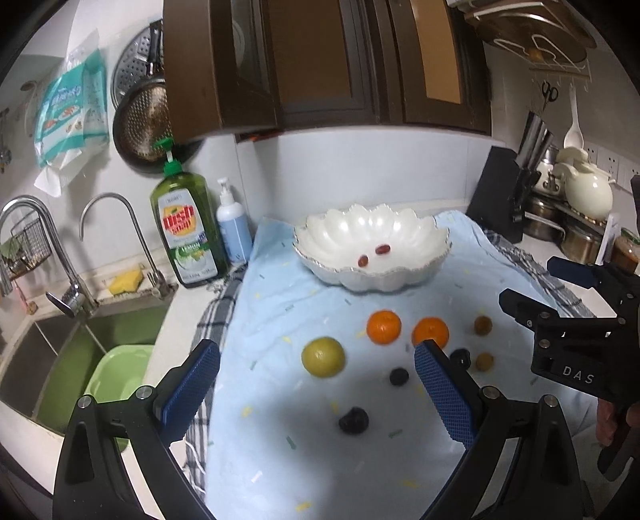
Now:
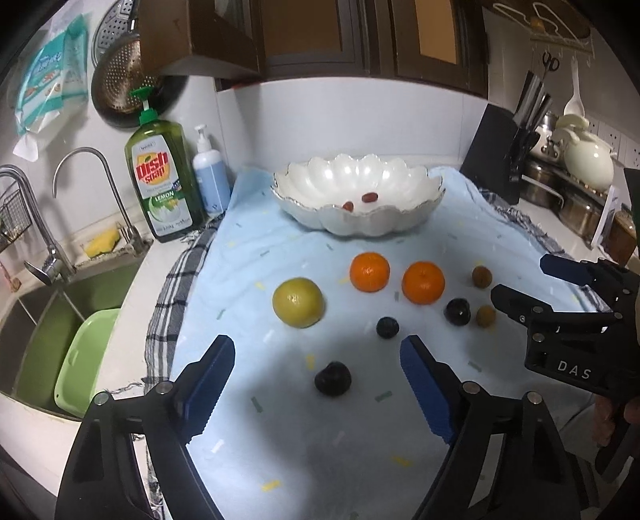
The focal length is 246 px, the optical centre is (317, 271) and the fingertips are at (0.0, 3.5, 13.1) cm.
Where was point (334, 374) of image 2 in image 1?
[354, 417]
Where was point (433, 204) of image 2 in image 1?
[440, 259]
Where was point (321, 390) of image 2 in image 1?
[344, 429]
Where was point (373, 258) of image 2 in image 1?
[387, 316]
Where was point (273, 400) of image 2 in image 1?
[304, 438]
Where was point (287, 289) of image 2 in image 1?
[314, 347]
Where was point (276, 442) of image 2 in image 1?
[307, 472]
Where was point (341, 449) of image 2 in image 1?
[361, 476]
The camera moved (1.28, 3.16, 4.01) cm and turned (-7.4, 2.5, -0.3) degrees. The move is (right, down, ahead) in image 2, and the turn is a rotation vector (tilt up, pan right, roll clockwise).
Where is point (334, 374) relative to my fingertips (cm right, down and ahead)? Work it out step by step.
Match in image 1: (354, 417)
Lens distortion: too large to triangulate
Estimated depth ≈ 17.6 cm
Right of the camera ≈ 1.3 cm
Down from the camera ≈ 7.9 cm
From the fingertips = (right, down, depth) − fingertips = (1.3, 7.9, 17.6) − (0.0, 3.5, 13.1) = (1.3, 4.4, 4.5) cm
Between the fingers? no
